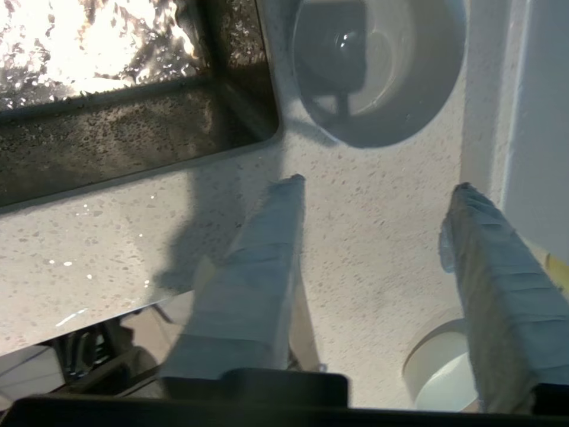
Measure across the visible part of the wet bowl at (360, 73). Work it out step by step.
True size ≈ 12.2 cm
Edge pixels: (294, 73), (457, 73)
Size in the image = 457 - 294 = 163 px
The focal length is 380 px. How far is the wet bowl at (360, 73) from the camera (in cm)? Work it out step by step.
Depth = focal length × true size / size in the image = 380 × 12.2 / 163 = 28.4 cm
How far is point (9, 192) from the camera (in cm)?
26.1
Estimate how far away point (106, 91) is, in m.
0.40
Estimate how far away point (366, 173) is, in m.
0.34
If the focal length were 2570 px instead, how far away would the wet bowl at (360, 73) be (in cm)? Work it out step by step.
Depth = focal length × true size / size in the image = 2570 × 12.2 / 163 = 192.4 cm
